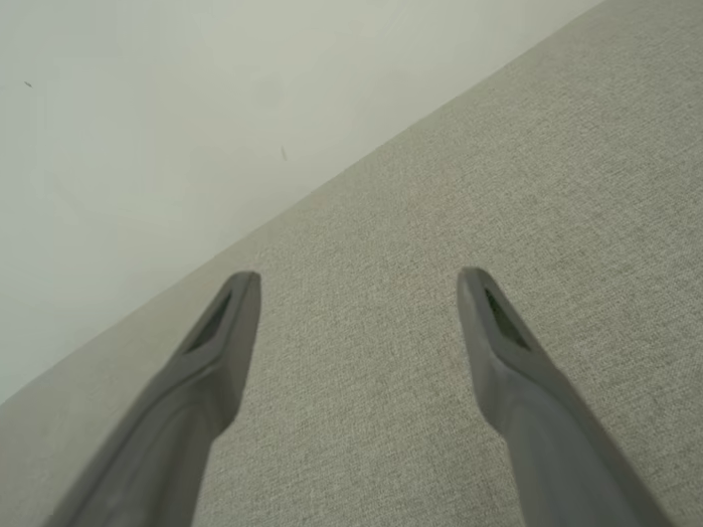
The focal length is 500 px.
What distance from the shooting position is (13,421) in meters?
0.53

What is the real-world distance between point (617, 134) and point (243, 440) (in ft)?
0.88

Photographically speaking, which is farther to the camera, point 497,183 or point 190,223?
point 190,223

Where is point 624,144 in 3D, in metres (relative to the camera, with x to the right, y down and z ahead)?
(0.145, -0.064, 0.256)

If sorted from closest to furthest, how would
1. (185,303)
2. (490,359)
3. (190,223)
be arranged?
(490,359)
(185,303)
(190,223)

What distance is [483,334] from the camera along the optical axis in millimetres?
90

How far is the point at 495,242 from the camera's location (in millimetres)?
263

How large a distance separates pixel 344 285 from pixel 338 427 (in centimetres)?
10.2

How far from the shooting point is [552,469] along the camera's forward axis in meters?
0.07

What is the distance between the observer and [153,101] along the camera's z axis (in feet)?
2.06

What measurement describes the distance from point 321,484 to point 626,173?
213 mm

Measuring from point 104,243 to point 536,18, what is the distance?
656mm

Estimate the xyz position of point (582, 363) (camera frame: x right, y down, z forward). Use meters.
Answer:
(0.092, 0.040, 0.191)

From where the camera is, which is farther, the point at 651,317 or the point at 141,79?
the point at 141,79

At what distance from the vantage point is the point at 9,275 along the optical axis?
2.470 feet

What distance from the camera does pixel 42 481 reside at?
384mm

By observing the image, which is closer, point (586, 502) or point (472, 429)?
point (586, 502)

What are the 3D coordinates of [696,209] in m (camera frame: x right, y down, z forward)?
(0.149, -0.023, 0.204)

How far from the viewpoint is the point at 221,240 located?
734 millimetres

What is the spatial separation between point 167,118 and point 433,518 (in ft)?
1.95

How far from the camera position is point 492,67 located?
61.3cm

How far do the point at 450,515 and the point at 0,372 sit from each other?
3.052 ft

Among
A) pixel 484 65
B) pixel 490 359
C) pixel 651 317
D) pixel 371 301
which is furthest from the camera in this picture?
pixel 484 65
